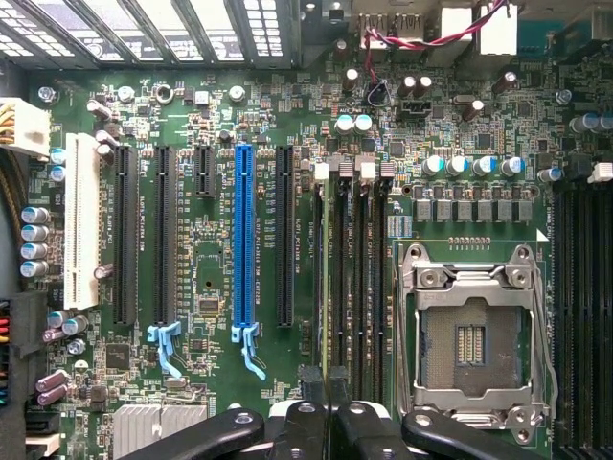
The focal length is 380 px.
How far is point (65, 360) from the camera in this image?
0.198 m

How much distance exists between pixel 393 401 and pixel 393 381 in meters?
0.010

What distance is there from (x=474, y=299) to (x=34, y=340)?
0.732ft

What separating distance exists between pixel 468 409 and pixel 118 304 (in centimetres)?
18.7

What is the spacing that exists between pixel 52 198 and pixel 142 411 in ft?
0.397

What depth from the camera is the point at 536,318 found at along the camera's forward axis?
0.194 m

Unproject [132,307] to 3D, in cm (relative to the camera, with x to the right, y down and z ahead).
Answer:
(-8.9, 3.7, 19.3)

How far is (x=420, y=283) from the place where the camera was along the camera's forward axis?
0.193 meters

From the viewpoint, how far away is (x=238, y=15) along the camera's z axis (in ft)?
0.498

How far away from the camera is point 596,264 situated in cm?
19.6

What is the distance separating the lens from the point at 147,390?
19.8cm

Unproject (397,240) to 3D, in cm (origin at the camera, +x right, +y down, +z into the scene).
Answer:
(4.8, 0.3, 19.8)

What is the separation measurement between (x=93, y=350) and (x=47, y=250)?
0.058 metres

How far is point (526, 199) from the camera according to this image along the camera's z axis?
19.9 centimetres

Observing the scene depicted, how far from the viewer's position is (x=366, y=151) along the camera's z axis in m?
0.199

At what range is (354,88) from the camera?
0.200 m

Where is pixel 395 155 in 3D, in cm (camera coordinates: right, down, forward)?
(4.7, -4.2, 19.9)

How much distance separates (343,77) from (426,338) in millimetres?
144
